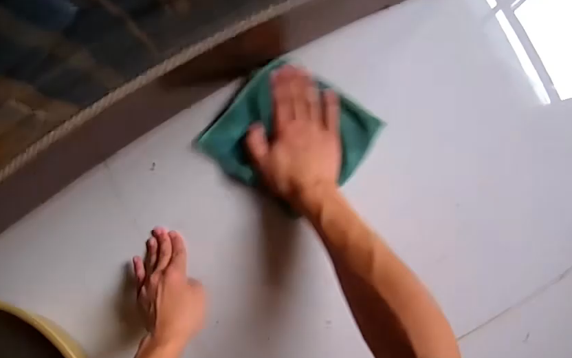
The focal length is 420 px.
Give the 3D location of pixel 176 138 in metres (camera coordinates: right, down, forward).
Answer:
(-0.146, -0.057, 0.556)

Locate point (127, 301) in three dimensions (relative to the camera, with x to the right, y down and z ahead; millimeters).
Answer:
(-224, 174, 552)

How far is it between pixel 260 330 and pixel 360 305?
0.671 ft

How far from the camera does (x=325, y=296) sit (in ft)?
1.81

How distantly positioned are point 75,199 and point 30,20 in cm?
46.0

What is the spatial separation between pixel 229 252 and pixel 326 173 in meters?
0.17

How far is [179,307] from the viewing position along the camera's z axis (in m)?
0.45

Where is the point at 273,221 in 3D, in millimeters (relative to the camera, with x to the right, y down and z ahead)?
(-16, 56, 550)

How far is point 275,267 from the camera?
21.72 inches

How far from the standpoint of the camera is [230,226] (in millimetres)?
548

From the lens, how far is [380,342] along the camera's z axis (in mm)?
367

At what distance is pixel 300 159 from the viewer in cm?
50.9

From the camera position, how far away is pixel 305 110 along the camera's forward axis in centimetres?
53.4

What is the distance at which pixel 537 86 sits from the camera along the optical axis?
2.59 m

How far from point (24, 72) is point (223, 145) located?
0.36 metres

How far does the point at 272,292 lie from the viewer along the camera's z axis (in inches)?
21.80
